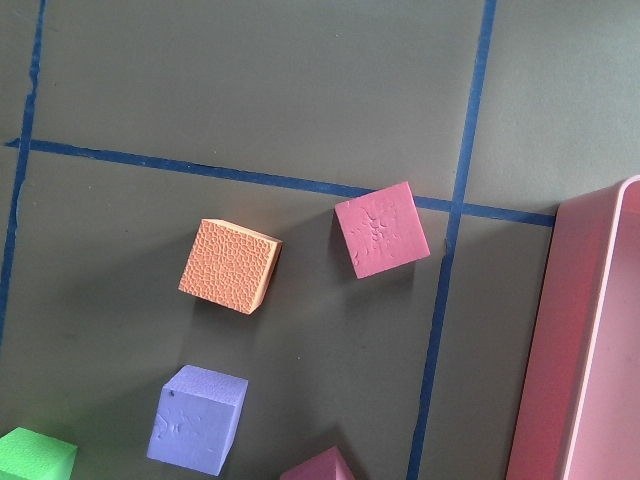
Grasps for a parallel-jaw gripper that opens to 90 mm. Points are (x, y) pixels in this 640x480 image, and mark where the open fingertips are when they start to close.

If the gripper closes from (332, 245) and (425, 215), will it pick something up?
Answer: Yes

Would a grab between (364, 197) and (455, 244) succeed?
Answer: No

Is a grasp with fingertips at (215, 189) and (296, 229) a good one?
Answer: No

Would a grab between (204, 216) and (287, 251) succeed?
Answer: Yes

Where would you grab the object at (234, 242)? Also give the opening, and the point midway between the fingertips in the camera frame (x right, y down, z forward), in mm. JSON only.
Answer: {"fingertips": [[189, 247], [280, 279]], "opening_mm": 82, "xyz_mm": [-73, 21, 390]}

